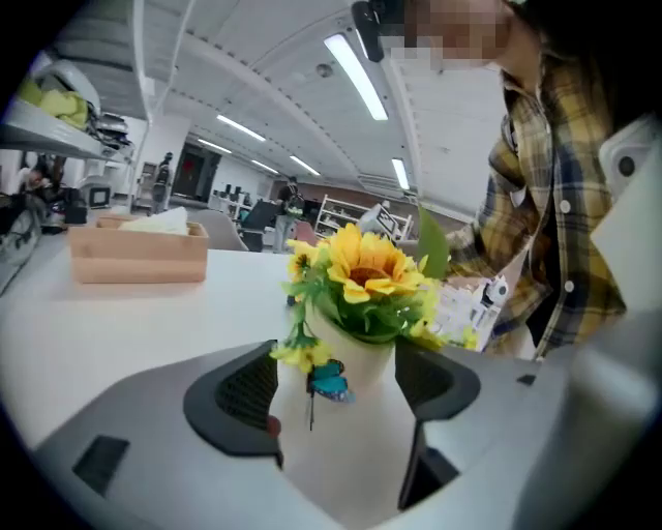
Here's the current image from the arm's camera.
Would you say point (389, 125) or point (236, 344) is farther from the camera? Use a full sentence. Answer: From the camera's viewpoint, the farther of point (389, 125) and point (236, 344) is point (389, 125).
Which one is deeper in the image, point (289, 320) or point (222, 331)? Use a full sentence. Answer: Ranking point (222, 331) and point (289, 320) by depth, the farther comes out as point (289, 320).
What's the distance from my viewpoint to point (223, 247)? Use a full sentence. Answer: From where the picture was taken, point (223, 247) is about 34.8 in away.
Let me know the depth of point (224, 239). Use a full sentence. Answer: Seen from the camera, point (224, 239) lies at a depth of 35.1 in.
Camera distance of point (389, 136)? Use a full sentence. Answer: The picture puts point (389, 136) at a depth of 90.2 in.
